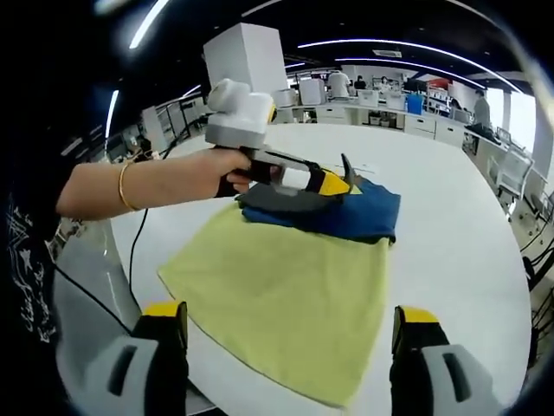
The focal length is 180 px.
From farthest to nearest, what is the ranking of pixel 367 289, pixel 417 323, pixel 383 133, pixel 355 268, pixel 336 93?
pixel 336 93 → pixel 383 133 → pixel 355 268 → pixel 367 289 → pixel 417 323

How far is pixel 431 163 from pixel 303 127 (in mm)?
735

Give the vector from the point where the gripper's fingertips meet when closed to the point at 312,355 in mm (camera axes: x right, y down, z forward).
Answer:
(17, 91, 30)

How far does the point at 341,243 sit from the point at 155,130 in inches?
269.29

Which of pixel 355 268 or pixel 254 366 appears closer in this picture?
pixel 254 366

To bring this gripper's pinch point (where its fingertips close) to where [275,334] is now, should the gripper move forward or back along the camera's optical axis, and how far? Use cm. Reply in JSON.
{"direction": "forward", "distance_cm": 5.7}

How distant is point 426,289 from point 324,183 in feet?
0.67

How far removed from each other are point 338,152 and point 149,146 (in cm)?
557.4

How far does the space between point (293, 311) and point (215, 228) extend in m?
0.24

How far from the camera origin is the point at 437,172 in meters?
0.41

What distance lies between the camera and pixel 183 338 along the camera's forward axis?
0.231ft

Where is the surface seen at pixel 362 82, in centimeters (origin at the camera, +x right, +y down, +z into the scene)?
(256.0, -470.5, 448.2)

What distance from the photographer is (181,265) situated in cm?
29.0

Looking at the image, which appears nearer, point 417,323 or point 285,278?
point 417,323

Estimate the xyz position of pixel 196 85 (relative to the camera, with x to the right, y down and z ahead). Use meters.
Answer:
(-2.991, -4.475, 4.204)

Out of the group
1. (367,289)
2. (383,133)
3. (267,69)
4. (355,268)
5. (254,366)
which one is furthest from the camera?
(267,69)

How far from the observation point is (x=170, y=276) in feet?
0.89

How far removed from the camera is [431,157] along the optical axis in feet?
1.64

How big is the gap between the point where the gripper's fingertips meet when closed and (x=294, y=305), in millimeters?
98

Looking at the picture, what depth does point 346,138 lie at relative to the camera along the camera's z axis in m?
0.72

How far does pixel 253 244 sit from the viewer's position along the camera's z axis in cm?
30.7

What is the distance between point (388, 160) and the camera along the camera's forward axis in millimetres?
495

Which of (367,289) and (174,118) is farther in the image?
(174,118)

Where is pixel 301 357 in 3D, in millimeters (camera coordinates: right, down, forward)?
(16, 148, 158)

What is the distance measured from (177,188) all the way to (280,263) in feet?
0.58

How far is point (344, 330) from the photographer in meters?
0.17

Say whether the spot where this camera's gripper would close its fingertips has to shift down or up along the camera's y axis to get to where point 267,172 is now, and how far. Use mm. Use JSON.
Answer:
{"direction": "up", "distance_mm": 108}
